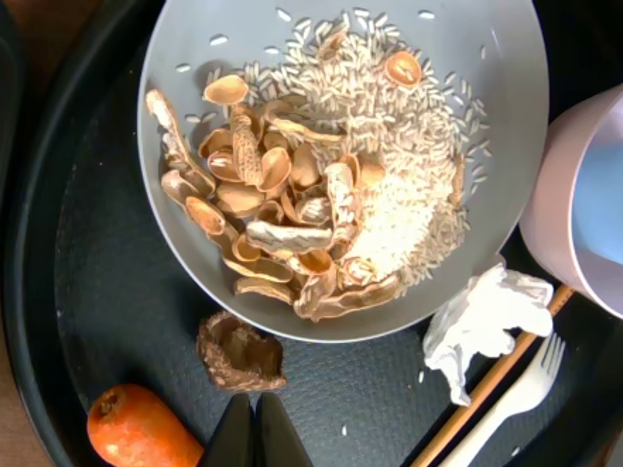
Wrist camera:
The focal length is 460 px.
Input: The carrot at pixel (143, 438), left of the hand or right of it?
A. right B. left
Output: B
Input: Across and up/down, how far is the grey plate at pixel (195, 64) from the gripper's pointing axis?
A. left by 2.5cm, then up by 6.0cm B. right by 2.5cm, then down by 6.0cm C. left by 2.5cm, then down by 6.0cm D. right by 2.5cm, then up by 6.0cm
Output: A
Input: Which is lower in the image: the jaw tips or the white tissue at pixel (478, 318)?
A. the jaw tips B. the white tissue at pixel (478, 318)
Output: A
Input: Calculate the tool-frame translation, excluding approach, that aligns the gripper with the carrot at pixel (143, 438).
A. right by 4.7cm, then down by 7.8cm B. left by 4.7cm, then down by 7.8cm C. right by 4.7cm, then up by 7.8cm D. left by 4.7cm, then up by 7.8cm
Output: B
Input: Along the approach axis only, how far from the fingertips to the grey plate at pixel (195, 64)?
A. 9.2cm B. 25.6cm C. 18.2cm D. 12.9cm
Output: D
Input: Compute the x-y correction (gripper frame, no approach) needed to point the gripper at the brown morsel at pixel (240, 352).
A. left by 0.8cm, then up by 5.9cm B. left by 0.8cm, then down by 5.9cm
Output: B
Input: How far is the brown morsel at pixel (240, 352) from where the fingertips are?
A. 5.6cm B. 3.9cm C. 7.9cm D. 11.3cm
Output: D
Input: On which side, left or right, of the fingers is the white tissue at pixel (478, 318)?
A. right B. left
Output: A
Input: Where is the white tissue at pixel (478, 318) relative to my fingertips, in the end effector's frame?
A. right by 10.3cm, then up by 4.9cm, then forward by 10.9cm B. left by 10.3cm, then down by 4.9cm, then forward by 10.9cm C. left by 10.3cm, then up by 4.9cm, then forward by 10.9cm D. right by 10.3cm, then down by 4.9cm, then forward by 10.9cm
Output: D
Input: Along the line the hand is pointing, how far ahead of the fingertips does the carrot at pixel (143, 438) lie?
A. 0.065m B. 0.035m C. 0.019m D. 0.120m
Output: A
